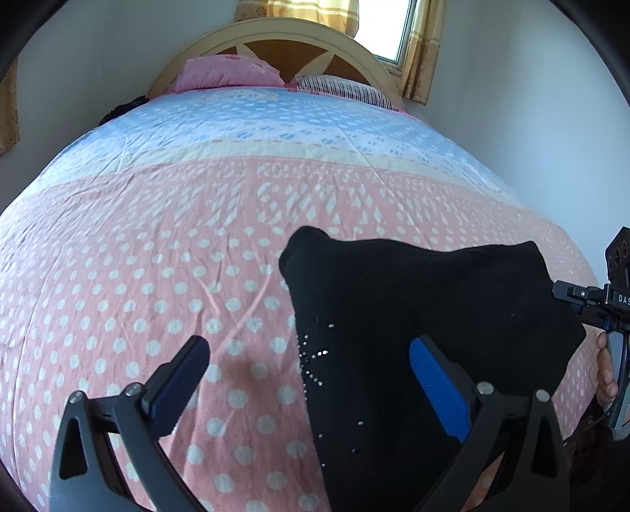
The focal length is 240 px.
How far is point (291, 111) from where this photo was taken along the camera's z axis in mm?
585

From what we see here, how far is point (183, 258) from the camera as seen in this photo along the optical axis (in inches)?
6.51

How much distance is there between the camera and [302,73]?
1271 millimetres

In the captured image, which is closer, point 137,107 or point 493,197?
point 493,197

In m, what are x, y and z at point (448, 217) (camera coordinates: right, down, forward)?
(0.186, -0.069, 0.275)

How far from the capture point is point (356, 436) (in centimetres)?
8.7

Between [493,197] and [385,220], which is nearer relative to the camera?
[385,220]

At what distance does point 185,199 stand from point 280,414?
0.706 feet

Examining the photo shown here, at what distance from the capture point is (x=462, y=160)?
0.619 meters

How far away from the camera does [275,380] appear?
0.117 metres

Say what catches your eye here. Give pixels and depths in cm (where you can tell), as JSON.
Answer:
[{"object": "pink polka-dot bedspread", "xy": [138, 284], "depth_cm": 14.2}, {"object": "striped pillow", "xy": [343, 89], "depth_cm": 114.5}, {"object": "pink pillow", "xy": [228, 73], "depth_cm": 89.7}, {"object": "rounded headboard", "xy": [276, 43]}, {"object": "black pants", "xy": [414, 315]}]

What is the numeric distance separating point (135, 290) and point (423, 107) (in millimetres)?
2278

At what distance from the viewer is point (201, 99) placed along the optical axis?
680 millimetres

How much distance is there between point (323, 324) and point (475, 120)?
2355 millimetres

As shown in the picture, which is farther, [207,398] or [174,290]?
[174,290]

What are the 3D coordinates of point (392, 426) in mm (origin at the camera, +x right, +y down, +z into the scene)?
(39, 72, 89)

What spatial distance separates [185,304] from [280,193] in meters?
0.156

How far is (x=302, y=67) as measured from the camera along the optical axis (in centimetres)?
123.2
